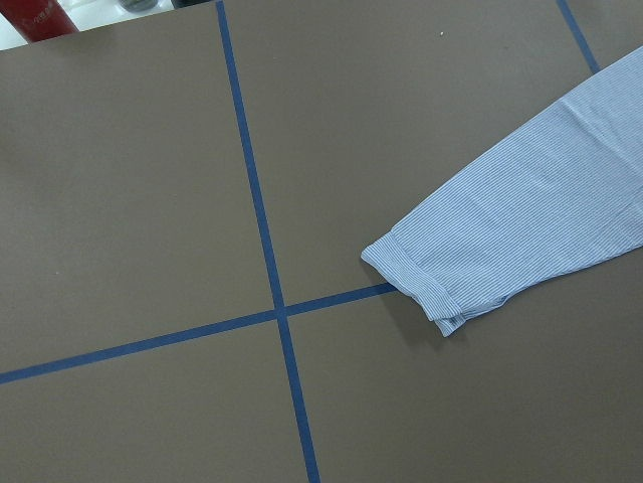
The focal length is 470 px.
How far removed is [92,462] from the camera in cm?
42.6

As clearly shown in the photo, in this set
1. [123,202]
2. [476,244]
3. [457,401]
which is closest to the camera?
[457,401]

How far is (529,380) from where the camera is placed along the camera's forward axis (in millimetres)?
430

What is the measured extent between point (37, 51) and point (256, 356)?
0.459 metres

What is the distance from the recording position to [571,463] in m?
0.408

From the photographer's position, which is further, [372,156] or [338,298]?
[372,156]

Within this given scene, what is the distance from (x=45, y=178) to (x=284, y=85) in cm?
28.5

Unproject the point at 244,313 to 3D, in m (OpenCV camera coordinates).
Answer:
(-0.076, 0.068, 0.460)

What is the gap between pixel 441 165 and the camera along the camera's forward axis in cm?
49.8

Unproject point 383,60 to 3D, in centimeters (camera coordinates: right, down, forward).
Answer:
(7.1, -21.1, 53.9)

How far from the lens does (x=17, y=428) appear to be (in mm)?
437

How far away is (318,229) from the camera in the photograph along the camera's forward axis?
48.3 centimetres

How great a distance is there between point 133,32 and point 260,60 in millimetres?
165

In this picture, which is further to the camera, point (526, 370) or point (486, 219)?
point (486, 219)

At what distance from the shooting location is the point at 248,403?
0.435 m

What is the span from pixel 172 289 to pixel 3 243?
0.194 m

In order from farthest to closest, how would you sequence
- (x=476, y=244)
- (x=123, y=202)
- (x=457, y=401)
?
(x=123, y=202) → (x=476, y=244) → (x=457, y=401)

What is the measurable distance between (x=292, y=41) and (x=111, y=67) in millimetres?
218

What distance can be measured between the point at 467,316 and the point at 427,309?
0.048m

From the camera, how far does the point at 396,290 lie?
46.1cm

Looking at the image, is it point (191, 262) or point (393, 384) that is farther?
point (191, 262)

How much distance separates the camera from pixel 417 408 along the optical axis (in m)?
0.428

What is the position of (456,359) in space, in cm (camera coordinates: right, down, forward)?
(12.6, 10.8, 43.9)
